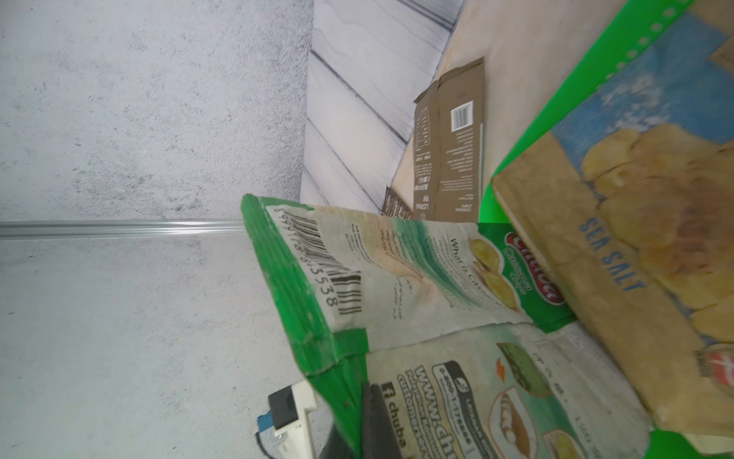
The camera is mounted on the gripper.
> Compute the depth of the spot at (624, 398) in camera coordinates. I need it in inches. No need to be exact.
The spot at (624, 398) sits about 6 in away.
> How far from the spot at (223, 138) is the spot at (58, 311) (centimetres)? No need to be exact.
Looks like 47 cm.
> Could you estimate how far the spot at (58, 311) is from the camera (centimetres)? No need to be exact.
The camera is 52 cm from the spot at (58, 311).
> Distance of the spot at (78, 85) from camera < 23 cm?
No
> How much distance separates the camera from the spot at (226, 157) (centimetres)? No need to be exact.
I'd say 59 cm.
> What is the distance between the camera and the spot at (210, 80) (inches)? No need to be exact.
Estimated at 18 in.
